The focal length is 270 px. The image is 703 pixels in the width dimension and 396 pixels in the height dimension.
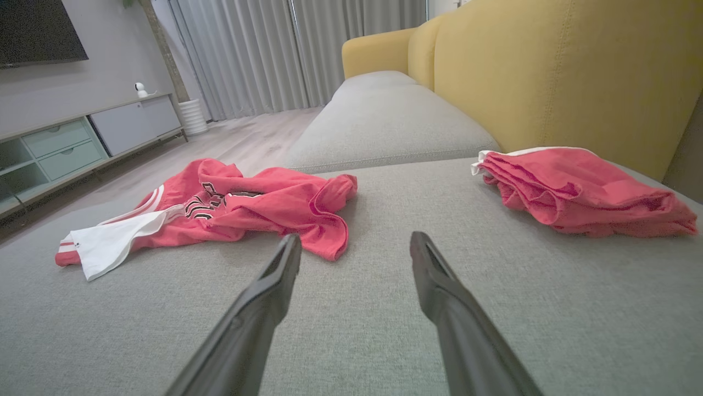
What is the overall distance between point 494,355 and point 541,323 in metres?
0.162

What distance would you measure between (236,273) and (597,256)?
322mm

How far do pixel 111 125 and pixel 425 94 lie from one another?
2.346 meters

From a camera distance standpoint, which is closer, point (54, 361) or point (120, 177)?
point (54, 361)

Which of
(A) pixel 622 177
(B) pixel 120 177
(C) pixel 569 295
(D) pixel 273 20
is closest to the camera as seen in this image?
(C) pixel 569 295

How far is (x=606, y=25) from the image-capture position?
1.349 feet

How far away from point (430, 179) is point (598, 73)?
380mm

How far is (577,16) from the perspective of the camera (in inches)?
16.65

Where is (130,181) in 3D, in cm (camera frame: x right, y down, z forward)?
(-161.7, -27.7, 193.9)

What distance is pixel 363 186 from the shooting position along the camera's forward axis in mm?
382

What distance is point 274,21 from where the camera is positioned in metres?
3.171

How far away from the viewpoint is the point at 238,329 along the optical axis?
0.067 metres

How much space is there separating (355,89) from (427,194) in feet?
4.724

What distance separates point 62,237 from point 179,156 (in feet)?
7.588

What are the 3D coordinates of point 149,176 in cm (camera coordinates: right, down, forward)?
(-151.6, -32.5, 199.1)

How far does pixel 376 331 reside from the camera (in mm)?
194

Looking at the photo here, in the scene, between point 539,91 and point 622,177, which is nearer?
point 622,177

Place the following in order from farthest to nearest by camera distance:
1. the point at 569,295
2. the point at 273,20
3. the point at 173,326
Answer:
the point at 273,20 > the point at 173,326 > the point at 569,295

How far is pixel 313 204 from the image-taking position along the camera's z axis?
0.280 metres

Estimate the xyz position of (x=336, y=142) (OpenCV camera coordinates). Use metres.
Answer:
(-0.038, -0.197, 0.688)

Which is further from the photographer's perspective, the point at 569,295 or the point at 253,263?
the point at 253,263

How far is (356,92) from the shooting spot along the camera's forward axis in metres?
1.401

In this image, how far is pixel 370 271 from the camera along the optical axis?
0.239 m
